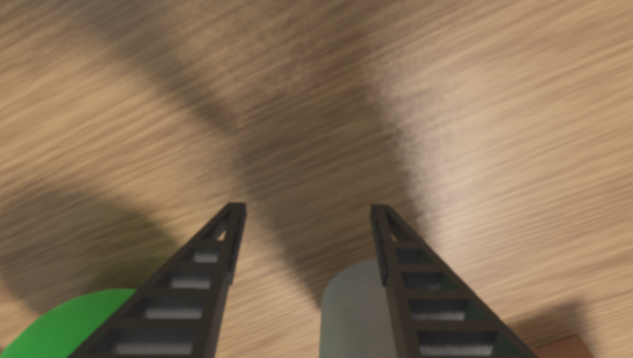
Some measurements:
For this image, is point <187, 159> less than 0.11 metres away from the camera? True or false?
false
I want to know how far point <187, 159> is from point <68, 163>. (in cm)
About 3.8 centimetres apart.
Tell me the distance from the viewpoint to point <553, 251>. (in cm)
Estimated at 17.0 centimetres.
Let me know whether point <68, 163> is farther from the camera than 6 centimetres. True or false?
true
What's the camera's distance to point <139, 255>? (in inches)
Point <139, 255> sits about 6.4 inches away.
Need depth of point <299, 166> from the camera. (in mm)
The depth is 144 millimetres.
